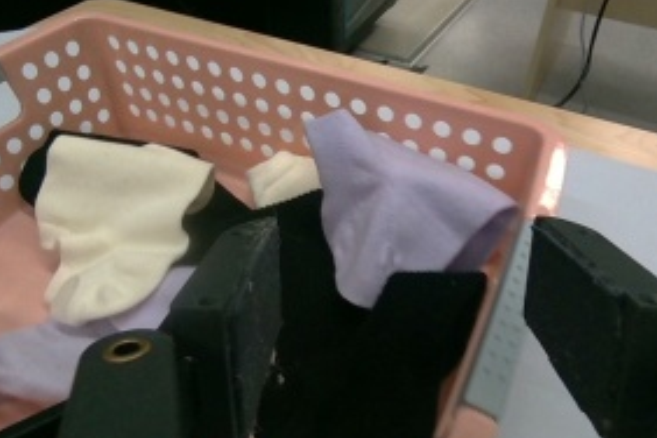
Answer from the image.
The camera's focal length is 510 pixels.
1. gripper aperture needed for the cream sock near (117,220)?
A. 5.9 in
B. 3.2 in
B
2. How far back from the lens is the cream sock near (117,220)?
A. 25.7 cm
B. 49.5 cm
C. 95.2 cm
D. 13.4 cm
A
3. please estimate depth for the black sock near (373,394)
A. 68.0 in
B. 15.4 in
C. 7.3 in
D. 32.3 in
C
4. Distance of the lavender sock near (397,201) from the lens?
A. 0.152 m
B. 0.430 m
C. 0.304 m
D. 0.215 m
D
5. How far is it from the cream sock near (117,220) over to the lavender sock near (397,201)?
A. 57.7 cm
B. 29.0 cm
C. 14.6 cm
C
